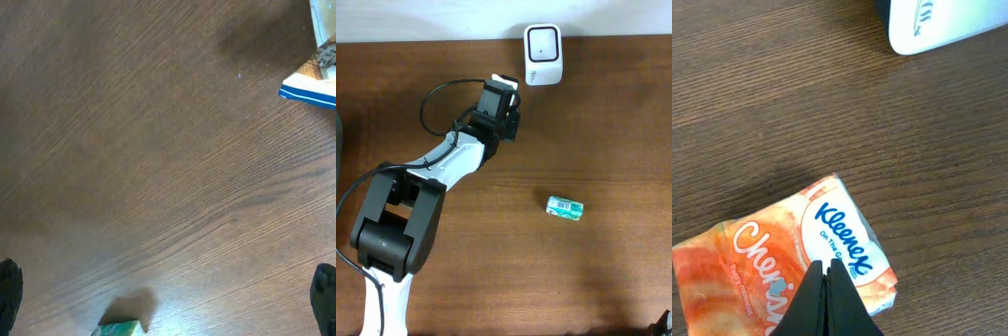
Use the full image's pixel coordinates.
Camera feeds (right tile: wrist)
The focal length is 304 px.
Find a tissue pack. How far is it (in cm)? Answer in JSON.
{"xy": [775, 261], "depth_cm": 11.1}
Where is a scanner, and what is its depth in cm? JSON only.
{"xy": [955, 19], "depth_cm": 15.5}
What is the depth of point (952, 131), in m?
0.154
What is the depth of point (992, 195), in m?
0.142
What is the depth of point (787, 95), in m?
0.166
